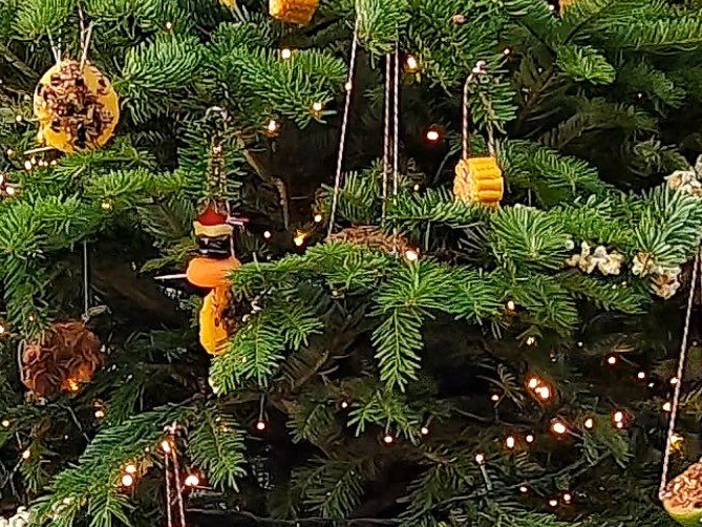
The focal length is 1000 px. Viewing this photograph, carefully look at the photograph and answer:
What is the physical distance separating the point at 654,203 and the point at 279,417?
0.60 meters

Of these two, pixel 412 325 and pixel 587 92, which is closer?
pixel 412 325

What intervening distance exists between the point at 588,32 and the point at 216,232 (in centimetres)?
47

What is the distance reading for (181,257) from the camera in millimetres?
1103

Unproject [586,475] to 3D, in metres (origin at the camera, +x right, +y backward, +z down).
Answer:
(0.31, -1.43, 0.29)

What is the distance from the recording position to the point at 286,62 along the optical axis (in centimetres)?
107

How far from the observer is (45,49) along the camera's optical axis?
4.31ft

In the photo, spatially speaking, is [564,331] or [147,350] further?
[147,350]

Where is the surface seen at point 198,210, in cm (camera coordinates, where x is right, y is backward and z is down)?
(-17, -110, -6)

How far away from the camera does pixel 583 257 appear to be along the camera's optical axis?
108cm

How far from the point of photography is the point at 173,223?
3.62ft

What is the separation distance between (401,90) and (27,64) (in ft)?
1.66

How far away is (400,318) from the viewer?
1017 mm

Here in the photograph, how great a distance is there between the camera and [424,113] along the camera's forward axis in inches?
53.1

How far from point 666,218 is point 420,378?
37cm

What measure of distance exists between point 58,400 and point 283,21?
58cm

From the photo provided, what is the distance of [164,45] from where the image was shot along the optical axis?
1053 mm

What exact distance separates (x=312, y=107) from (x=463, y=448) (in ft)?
1.78

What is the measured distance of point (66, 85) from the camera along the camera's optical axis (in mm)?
1040

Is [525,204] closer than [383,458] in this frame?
Yes

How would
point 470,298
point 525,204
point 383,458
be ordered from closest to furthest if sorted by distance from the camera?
point 470,298 < point 525,204 < point 383,458

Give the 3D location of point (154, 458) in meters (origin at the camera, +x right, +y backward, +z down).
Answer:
(-0.24, -1.21, 0.24)

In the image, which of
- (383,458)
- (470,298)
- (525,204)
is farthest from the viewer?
(383,458)
